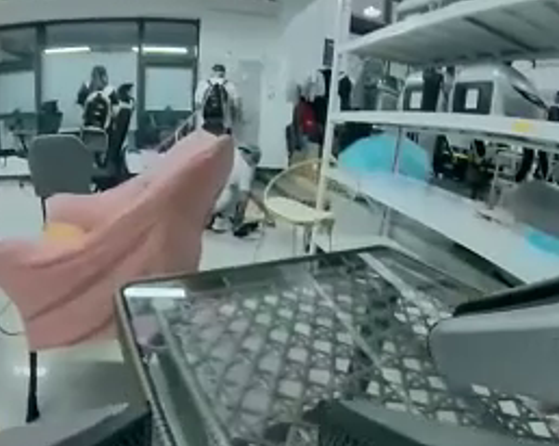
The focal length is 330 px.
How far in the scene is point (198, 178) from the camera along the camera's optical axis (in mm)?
774

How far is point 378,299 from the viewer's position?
55.8 centimetres

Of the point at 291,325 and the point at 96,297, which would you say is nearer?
the point at 291,325

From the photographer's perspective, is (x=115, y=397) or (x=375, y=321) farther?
(x=115, y=397)

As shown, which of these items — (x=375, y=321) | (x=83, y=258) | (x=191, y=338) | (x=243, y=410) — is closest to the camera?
(x=243, y=410)

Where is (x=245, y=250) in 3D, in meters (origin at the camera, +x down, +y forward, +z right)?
(0.207, 2.474, -0.256)

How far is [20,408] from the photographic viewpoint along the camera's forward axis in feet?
2.625

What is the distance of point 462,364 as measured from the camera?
4.95 inches

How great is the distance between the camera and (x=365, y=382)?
0.359 meters

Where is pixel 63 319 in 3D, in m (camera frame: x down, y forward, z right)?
(0.272, 0.771, -0.606)

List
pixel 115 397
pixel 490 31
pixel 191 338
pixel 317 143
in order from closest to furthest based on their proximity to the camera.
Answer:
pixel 191 338 < pixel 115 397 < pixel 490 31 < pixel 317 143

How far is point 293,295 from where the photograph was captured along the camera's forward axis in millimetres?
533

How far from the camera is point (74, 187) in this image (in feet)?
6.289

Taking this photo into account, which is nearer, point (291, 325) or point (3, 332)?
point (291, 325)

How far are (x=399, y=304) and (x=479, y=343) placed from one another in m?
0.465

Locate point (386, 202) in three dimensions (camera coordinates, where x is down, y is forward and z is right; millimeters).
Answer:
(-105, 1612, 533)

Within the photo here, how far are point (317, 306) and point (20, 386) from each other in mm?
1174

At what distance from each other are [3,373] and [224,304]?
1.160 meters

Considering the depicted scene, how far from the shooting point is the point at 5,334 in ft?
3.651

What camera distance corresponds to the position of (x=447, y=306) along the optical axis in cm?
56.1

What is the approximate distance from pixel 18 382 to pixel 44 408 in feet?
0.615

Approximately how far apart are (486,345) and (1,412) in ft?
4.395

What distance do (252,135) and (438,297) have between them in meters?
4.701
